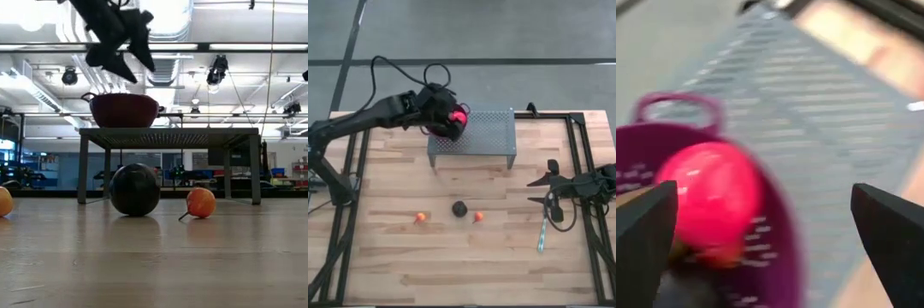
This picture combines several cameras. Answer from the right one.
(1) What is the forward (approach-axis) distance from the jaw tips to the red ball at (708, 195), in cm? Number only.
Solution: 3.1
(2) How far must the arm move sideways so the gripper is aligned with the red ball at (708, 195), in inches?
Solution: 1.0 left
